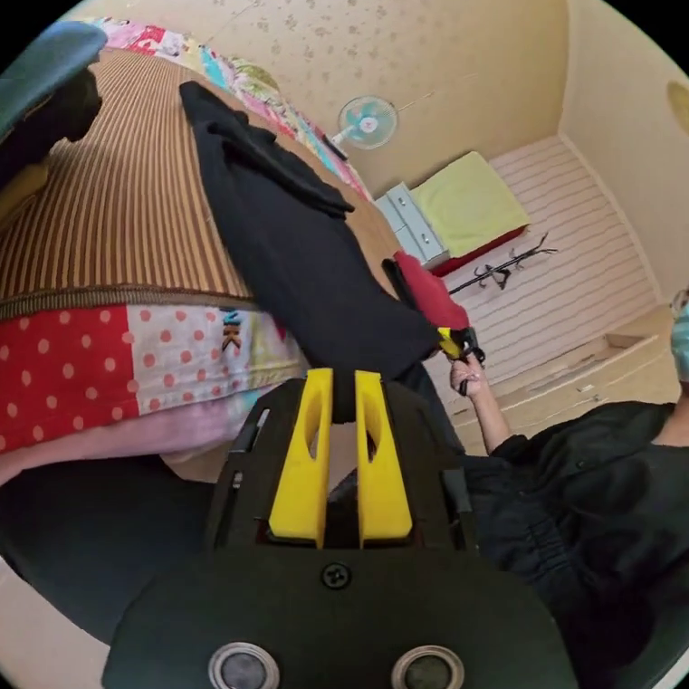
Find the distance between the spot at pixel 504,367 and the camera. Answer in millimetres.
3111 millimetres.
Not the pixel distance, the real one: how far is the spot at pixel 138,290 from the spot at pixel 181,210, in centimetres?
15.4 centimetres.
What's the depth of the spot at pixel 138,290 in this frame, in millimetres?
192 millimetres.
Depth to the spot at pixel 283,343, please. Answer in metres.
0.363 metres.
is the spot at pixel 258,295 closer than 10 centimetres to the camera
No.
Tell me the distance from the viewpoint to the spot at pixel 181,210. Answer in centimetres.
27.6 centimetres.
